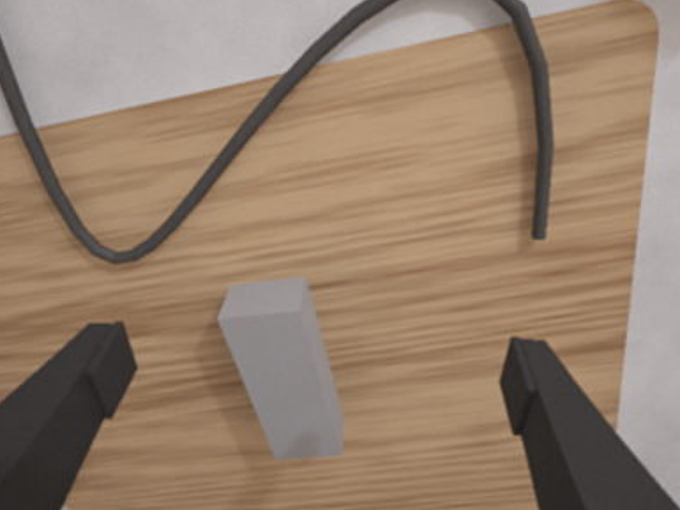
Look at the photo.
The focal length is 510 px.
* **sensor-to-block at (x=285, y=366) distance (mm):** 208
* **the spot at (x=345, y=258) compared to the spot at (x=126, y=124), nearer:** spot at (x=126, y=124)
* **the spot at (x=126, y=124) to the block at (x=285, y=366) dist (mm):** 108
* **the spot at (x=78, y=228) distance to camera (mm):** 194
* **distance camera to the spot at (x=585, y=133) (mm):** 166
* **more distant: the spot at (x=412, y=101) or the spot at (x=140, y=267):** spot at (x=140, y=267)
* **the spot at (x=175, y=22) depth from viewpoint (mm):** 154
